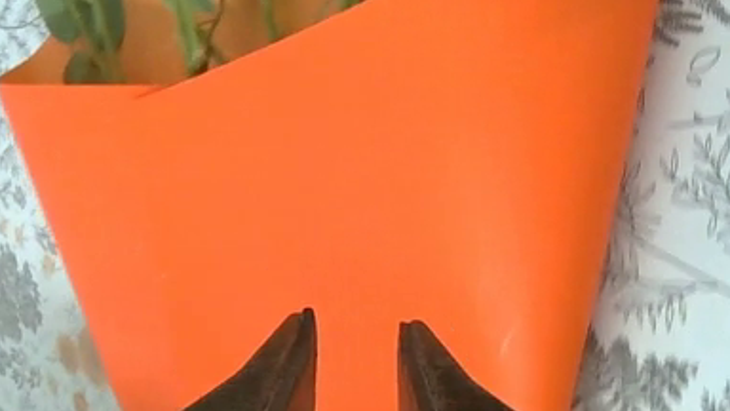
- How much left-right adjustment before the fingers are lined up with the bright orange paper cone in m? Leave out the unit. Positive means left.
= -0.016
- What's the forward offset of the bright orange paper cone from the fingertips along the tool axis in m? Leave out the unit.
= 0.084
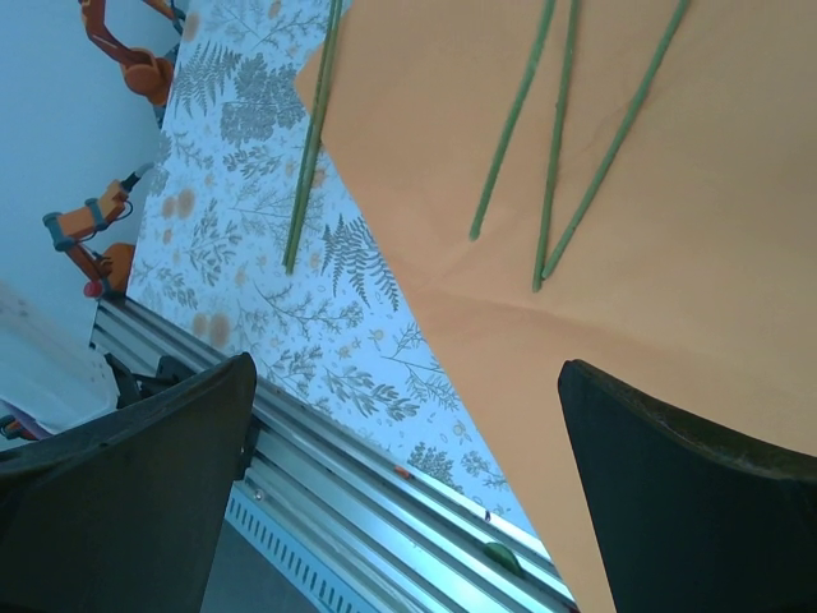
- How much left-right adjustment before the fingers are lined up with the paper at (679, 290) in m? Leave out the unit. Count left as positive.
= -0.163
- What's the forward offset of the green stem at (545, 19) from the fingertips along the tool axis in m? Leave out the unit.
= 0.312
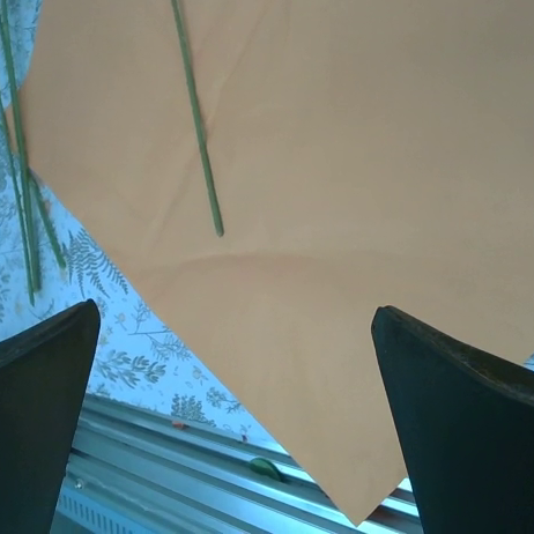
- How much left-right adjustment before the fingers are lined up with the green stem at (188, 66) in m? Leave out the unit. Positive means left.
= 0.042
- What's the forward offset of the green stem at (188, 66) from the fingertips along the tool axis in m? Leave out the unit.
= 0.284
